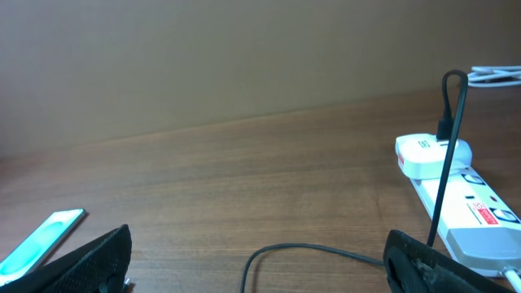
**Question:** Distance from the end of the fingers to the white plug, please. I need it in cm.
**Answer:** From the fingertips, the distance to the white plug comes to 27.4 centimetres.

